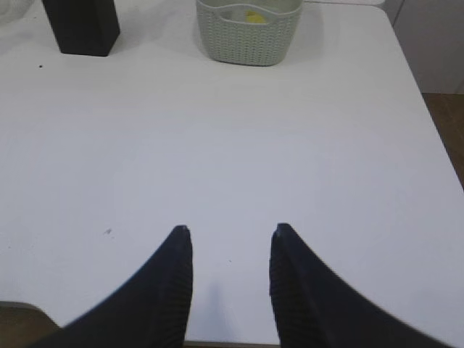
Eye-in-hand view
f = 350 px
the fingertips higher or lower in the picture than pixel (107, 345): higher
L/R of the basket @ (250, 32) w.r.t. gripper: right
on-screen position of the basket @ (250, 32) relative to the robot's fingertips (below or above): above
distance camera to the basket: 19 inches
